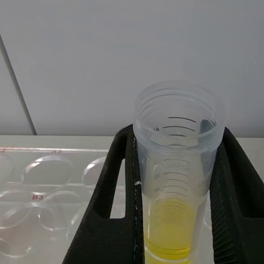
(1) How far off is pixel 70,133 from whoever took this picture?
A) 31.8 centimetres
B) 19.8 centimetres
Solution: A
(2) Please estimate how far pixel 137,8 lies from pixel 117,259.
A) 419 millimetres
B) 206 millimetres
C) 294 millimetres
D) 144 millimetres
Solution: B
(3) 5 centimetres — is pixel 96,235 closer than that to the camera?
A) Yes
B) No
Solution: B
